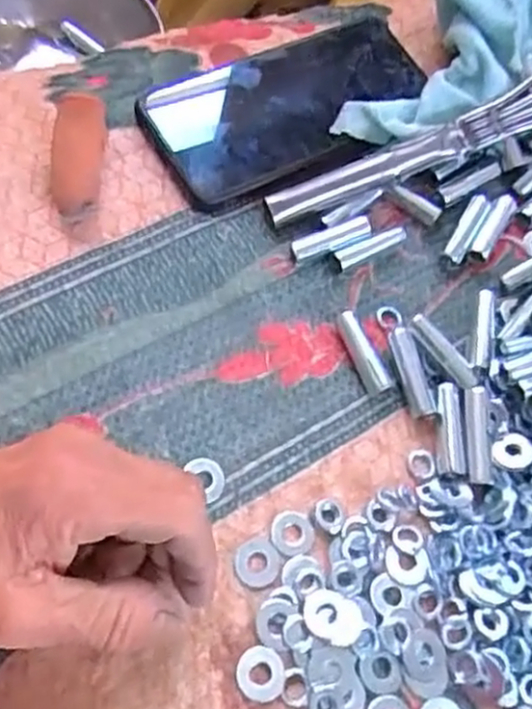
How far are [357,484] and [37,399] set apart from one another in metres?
0.144

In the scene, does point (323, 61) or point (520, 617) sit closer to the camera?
point (520, 617)

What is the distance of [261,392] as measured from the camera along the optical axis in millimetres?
343

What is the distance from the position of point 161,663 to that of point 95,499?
0.083 m

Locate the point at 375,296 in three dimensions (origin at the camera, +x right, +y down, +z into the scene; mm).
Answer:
(56, -30, 376)

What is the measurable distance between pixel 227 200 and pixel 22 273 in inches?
4.16

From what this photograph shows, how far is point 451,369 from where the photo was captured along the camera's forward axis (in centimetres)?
35.1

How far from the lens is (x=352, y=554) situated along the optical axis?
1.037ft

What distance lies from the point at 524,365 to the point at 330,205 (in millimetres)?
124

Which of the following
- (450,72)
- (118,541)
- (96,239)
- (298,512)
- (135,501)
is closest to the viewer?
(135,501)

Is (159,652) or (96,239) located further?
(96,239)

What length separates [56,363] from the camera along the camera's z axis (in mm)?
330

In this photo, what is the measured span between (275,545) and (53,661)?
0.309 ft

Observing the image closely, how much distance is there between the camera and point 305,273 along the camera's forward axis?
1.212ft

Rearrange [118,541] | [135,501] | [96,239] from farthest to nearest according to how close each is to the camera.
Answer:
[96,239]
[118,541]
[135,501]

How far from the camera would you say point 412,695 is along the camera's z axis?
300 millimetres

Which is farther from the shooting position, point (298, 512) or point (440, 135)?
point (440, 135)

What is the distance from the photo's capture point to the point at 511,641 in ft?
1.000

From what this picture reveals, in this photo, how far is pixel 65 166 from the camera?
0.361 metres

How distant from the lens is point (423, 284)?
383 mm

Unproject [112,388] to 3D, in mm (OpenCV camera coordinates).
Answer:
(-68, 15, 330)

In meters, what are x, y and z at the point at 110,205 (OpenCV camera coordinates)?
(-0.077, -0.074, 0.367)

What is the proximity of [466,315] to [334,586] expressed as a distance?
154 mm
